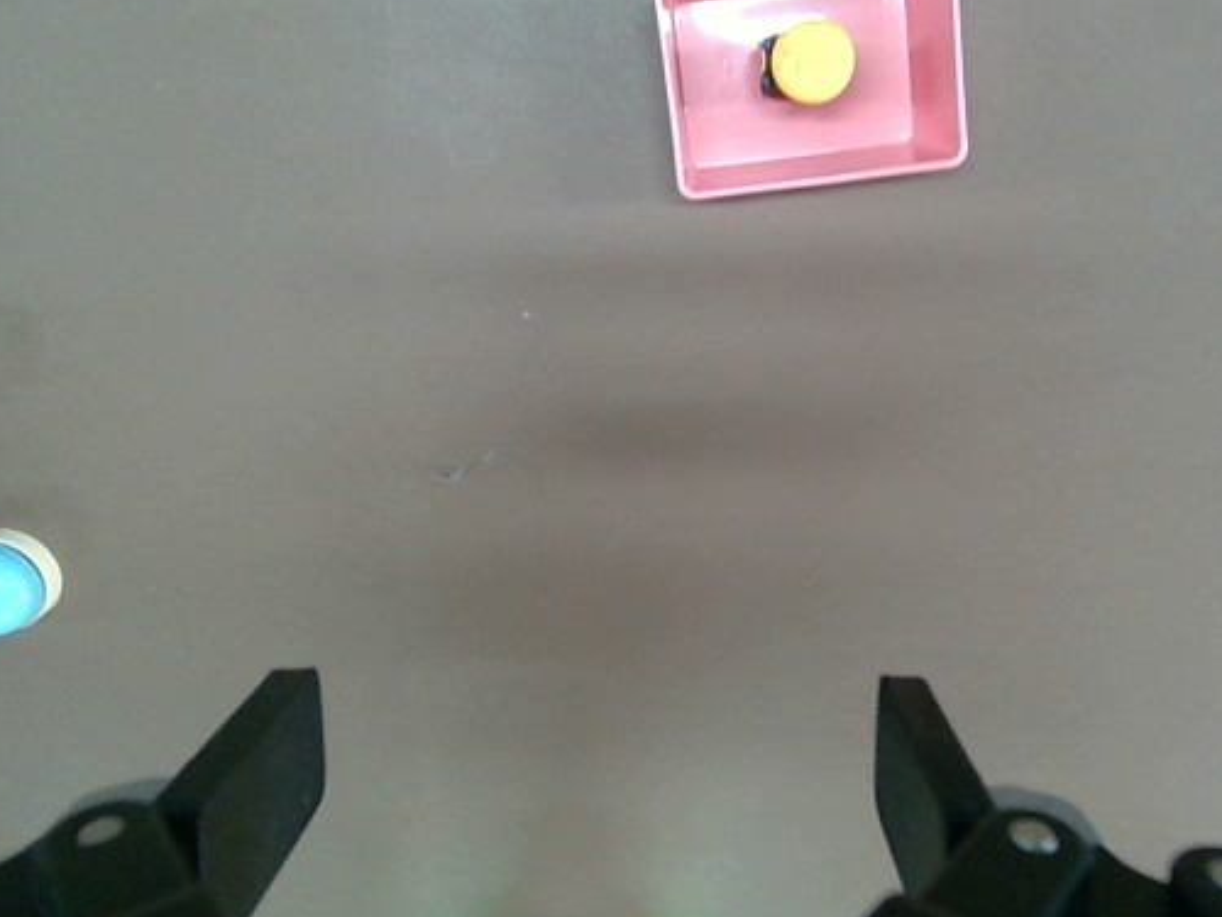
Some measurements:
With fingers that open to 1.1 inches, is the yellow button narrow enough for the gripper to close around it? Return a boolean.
false
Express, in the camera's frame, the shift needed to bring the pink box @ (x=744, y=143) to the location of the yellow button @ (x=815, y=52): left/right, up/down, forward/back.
right: 1.0 inches / up: 0.9 inches / back: 3.6 inches
